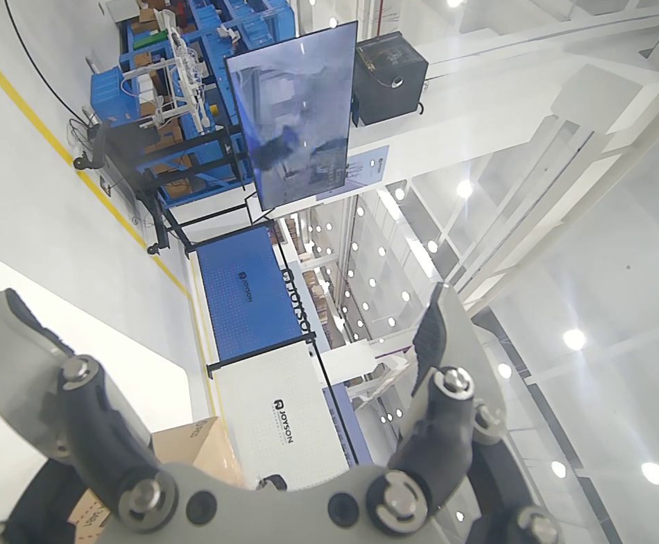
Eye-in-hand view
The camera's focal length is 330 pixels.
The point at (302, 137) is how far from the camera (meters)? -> approx. 2.516 m
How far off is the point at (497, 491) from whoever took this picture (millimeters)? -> approx. 75 mm
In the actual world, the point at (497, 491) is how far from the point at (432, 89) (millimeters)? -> approx. 4331 mm
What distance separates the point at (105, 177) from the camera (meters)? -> approx. 2.156 m
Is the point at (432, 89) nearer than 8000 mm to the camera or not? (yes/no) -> yes
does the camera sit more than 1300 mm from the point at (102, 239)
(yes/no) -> yes
